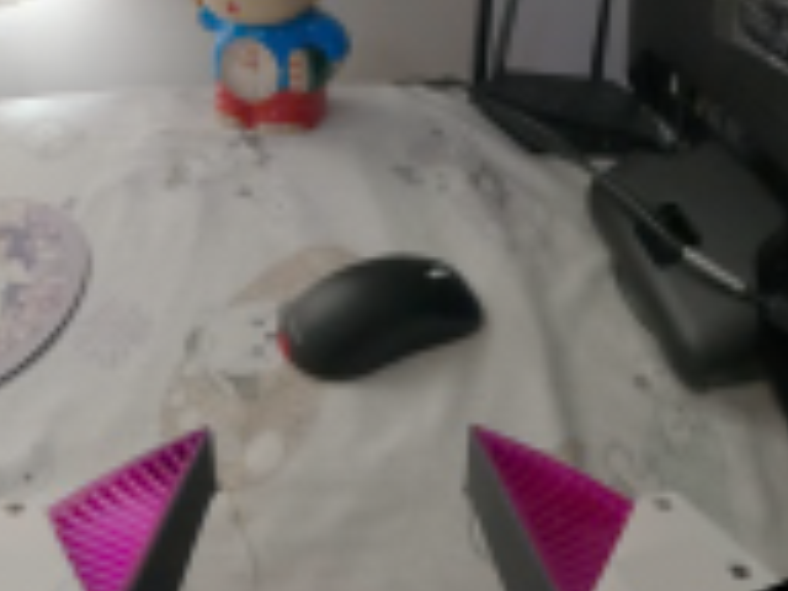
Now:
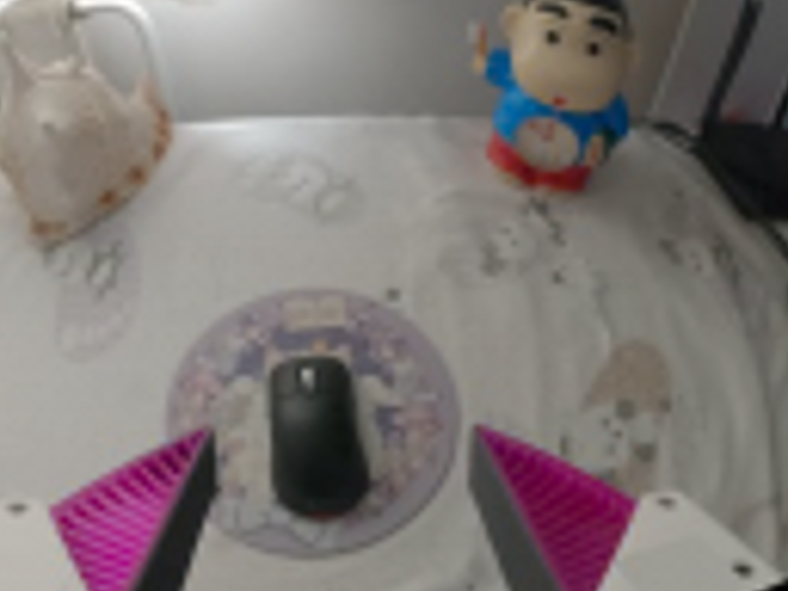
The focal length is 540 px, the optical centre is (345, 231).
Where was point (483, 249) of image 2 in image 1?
[171, 169]
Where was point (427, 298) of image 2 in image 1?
[99, 206]
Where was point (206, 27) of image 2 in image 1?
[36, 49]
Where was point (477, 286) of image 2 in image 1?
[152, 197]
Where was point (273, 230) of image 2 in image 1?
[0, 165]
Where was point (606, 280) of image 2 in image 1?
[307, 194]
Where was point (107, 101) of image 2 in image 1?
out of view
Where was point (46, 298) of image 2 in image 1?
out of view
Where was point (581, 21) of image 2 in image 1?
out of view
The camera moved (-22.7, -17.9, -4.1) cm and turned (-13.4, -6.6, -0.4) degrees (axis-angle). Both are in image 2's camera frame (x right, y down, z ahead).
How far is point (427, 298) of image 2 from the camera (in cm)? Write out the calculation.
In image 1: (99, 206)
Lens distortion: too large to triangulate
Depth ~ 46.2 cm
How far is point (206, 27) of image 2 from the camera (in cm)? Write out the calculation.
In image 1: (36, 49)
Lens distortion: too large to triangulate
Depth ~ 79.1 cm
